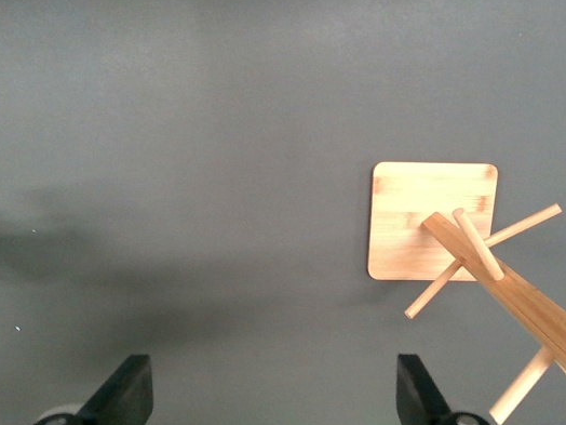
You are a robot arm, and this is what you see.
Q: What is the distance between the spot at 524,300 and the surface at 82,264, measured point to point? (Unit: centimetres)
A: 54.8
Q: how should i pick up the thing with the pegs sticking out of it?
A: grip it by the thick main beam rather than the thin pegs, and lift it slowly so it doesn't tip.
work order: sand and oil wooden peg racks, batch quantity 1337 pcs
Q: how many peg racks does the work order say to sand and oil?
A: the work order says 1337 pcs.
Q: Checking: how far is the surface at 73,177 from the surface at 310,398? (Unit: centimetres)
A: 46.5
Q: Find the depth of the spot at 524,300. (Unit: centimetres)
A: 30.0
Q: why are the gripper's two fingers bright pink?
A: they aren't pink, they're black.
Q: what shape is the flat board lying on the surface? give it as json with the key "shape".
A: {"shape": "rounded square"}
